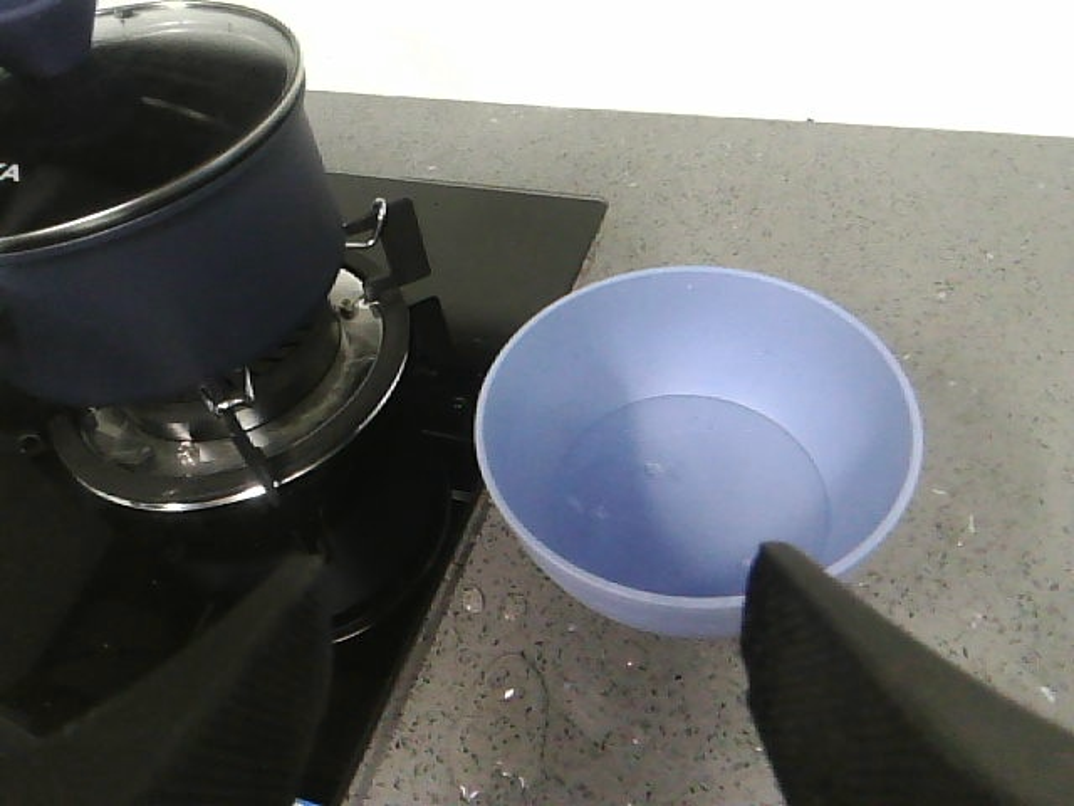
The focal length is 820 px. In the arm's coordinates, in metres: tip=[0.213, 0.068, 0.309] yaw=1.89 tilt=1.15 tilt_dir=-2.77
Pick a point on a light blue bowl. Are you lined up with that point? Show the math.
Light blue bowl: at (700, 445)
Going straight down, the gripper lands: below the picture
Error right in the picture ≈ 0.046 m
Error up in the picture ≈ 0.165 m
Picture right, in the arm's axes = (cos(yaw), sin(yaw)) = (cos(1.89), sin(1.89)) = (-0.314, 0.949)
Picture up, in the arm's axes = (-sin(yaw), cos(yaw)) = (-0.949, -0.314)
Move = error right × picture right + error up × picture up = 0.046 × (-0.314, 0.949) + 0.165 × (-0.949, -0.314) = (-0.171, -0.008) m
Target = tip + move = (0.213, 0.068) + (-0.171, -0.008) = (0.042, 0.060) m
Length of the move = √((-0.171)² + (-0.008)²) = 0.171 m
Lined up (within 0.02 m)? 0.171 ≥ 0.02, so no
